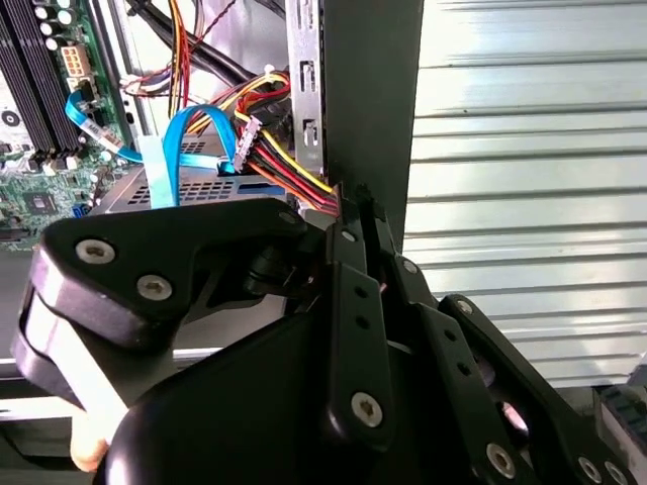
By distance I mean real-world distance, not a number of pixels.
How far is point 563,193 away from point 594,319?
0.195 metres

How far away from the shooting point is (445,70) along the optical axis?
315mm

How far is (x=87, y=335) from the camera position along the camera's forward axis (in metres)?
0.069

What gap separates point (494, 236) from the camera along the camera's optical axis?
0.405 m

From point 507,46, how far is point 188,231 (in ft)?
1.036

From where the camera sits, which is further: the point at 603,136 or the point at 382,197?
the point at 603,136

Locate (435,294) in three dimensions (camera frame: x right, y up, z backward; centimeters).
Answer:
(12.6, -6.0, -44.5)

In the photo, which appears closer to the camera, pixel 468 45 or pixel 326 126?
pixel 326 126

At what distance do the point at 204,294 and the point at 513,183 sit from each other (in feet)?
1.144

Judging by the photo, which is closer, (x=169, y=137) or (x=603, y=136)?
(x=169, y=137)

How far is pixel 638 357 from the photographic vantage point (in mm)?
514

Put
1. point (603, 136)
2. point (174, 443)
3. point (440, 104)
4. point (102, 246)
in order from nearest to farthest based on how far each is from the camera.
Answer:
point (174, 443) < point (102, 246) < point (440, 104) < point (603, 136)

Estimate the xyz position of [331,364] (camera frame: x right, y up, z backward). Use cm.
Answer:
(0.2, -2.2, -7.1)

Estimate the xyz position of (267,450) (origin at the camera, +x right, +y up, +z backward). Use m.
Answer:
(-0.008, -0.032, -0.060)

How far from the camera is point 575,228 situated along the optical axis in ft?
1.322

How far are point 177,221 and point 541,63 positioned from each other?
33.5 cm

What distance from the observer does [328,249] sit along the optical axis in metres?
0.116

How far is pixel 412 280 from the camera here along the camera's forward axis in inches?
4.82

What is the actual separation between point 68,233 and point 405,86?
12.7 cm

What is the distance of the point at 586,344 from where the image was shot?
0.497 meters

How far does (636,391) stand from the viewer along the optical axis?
0.552 m

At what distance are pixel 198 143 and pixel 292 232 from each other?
20.7 cm

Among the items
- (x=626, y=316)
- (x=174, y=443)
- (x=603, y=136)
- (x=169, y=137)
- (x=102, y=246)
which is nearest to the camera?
(x=174, y=443)
